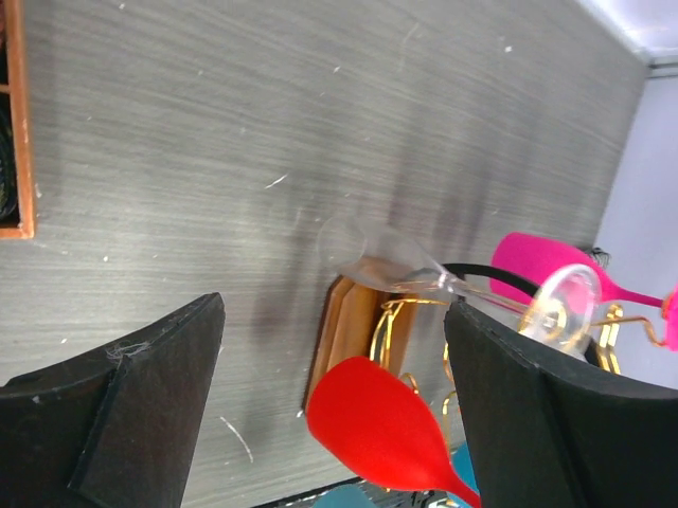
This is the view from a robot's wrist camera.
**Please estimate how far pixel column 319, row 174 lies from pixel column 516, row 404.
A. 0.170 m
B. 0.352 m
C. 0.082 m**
B. 0.352 m

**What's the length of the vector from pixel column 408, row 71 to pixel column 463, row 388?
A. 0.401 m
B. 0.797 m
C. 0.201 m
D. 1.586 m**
A. 0.401 m

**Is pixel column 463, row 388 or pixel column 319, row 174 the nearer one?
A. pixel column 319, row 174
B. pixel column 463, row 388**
B. pixel column 463, row 388

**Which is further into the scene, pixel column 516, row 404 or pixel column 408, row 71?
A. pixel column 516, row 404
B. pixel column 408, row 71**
B. pixel column 408, row 71

